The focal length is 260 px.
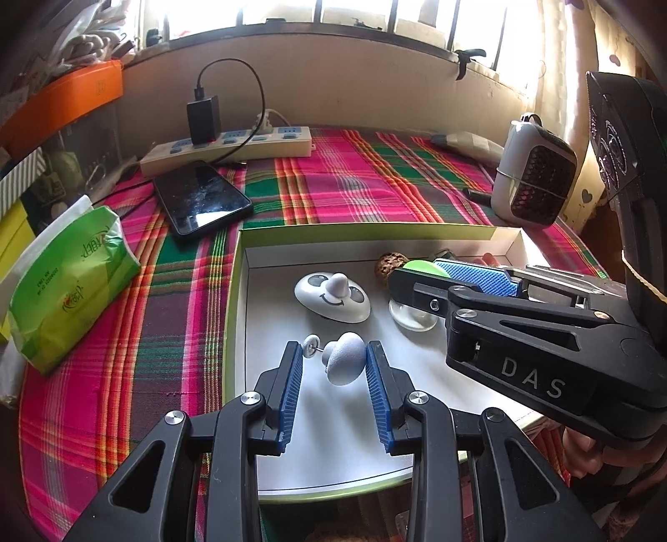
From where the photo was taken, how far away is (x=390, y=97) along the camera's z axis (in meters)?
0.407

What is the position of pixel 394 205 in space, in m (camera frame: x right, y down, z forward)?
(0.063, -0.080, 0.252)

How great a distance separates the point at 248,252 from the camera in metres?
0.166

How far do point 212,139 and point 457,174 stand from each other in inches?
14.69

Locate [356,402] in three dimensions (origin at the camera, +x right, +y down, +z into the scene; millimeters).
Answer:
(12, 62, 124)

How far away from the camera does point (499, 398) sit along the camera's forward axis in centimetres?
12.6

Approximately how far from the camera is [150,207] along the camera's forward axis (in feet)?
0.743

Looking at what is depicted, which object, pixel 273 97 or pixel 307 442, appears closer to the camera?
pixel 307 442

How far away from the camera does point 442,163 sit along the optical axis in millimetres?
371

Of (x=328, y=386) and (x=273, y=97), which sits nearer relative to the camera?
(x=328, y=386)

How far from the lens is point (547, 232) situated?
275mm

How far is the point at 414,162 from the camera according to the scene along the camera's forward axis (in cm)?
34.9

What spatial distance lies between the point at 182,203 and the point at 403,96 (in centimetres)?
46.0

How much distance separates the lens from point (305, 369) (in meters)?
0.134

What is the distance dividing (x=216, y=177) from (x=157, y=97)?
29.7 cm

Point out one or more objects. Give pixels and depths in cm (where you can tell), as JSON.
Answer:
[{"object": "shallow white tray", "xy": [367, 232], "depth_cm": 17.0}, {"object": "green tissue pack", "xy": [71, 279]}, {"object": "small white knob", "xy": [344, 367], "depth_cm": 10.9}, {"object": "orange lid", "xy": [63, 100]}, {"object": "white smiley dome", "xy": [332, 298], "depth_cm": 13.9}, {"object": "white heater", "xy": [532, 175], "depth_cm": 20.8}]

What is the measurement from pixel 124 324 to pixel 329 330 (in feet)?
0.483

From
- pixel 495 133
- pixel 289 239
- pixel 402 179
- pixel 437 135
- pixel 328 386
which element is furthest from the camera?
pixel 495 133
